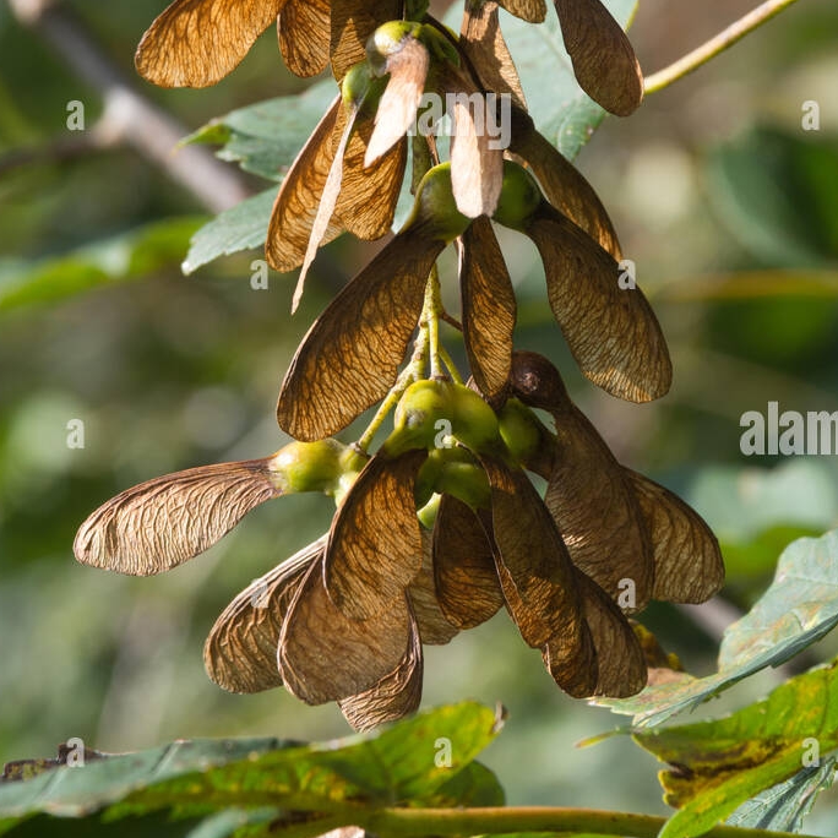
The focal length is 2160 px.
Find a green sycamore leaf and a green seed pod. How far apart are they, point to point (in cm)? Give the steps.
Green sycamore leaf: pixel (777, 619), depth ≈ 31.6 cm
Green seed pod: pixel (445, 417), depth ≈ 26.9 cm
Difference in the image plane ≈ 6.0 cm
Depth difference = 31.6 - 26.9 = 4.7 cm
Total distance = sqrt(difference in the image plane^2 + depth difference^2) = sqrt(6.0^2 + 4.7^2) = 7.6 cm
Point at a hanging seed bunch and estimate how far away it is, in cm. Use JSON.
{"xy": [349, 173], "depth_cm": 27.9}
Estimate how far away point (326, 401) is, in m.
0.27
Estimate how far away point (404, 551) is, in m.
0.27
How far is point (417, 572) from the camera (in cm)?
27.4
